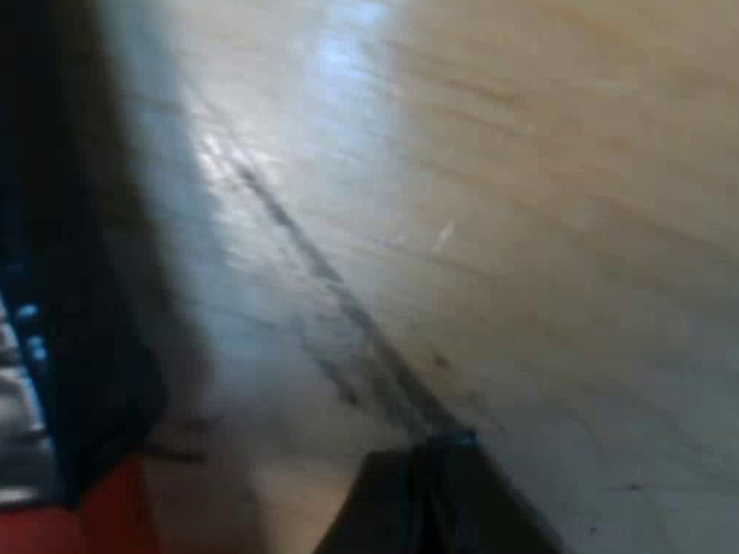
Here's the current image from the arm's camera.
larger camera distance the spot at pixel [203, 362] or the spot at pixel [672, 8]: The spot at pixel [203, 362]
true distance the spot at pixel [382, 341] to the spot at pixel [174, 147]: 35 millimetres
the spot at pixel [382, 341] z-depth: 115 millimetres
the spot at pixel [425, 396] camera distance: 116 millimetres
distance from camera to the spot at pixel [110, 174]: 113 millimetres
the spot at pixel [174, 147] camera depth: 111 millimetres
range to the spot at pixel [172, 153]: 111 millimetres
